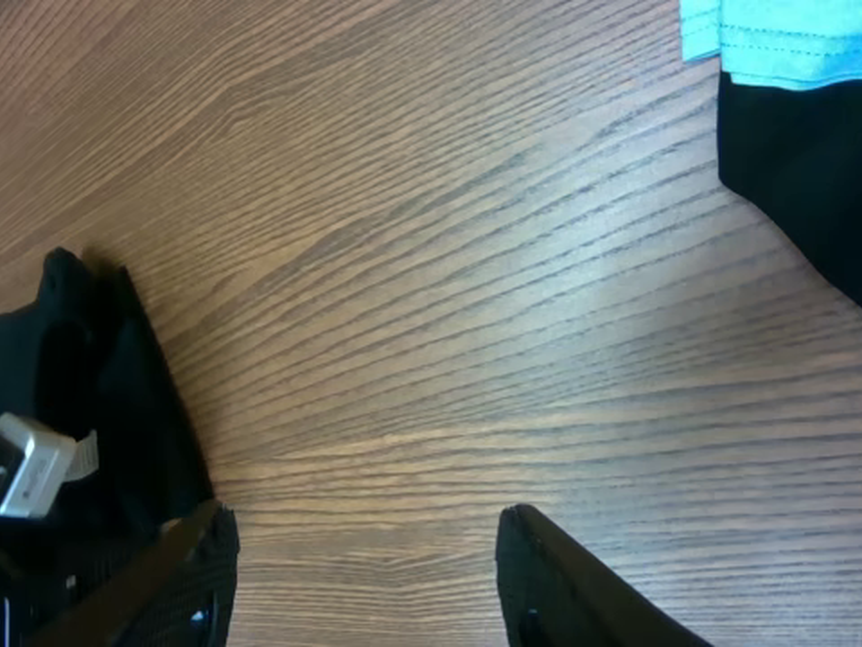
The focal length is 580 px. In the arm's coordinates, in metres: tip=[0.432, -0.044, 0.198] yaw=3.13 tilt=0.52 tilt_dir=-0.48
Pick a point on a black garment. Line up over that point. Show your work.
Black garment: pixel (830, 151)
Going straight down, the gripper lands at: (566, 318)
Offset right in the image ~ 0.088 m
Offset up in the image ~ 0.072 m
Image right, in the arm's axes = (cos(yaw), sin(yaw)) = (cos(3.13), sin(3.13)) = (-1.000, 0.012)
Image up, in the arm's axes = (-sin(yaw), cos(yaw)) = (-0.012, -1.000)
Move = offset right * image right + offset up * image up = 0.088 * (-1.000, 0.012) + 0.072 * (-0.012, -1.000) = (-0.089, -0.071) m
New position = tip + move = (0.432, -0.044) + (-0.089, -0.071) = (0.343, -0.115) m
Distance to move = sqrt((-0.089)**2 + (-0.071)**2) = 0.114 m
Lined up to begin with (within 0.02 m)? 0.114 >= 0.02, so no
